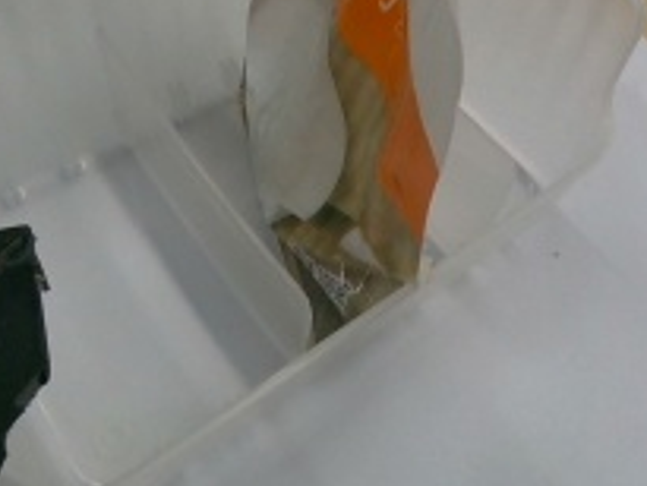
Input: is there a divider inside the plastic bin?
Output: yes, a thin plastic wall splits it into sections.
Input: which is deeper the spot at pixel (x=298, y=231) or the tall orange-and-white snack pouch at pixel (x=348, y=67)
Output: spot at pixel (x=298, y=231)
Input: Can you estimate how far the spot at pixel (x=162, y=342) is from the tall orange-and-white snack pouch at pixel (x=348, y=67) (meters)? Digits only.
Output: 0.119
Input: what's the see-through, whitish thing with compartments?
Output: a plastic bin
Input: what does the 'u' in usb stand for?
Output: universal
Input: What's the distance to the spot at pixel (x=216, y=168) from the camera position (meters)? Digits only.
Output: 0.281
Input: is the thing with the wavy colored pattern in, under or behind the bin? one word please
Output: in
